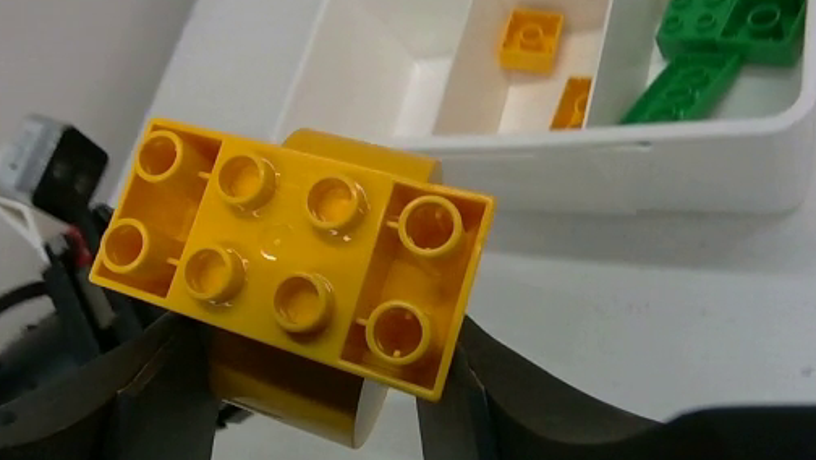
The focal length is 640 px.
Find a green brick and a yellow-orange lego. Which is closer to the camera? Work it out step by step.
Green brick: pixel (688, 88), depth ≈ 30.9 cm
Yellow-orange lego: pixel (332, 261), depth ≈ 9.9 cm
Compare the depths: 9.9 < 30.9
Answer: yellow-orange lego
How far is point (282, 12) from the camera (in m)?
0.659
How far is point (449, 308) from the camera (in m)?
0.097
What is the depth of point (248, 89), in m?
0.635
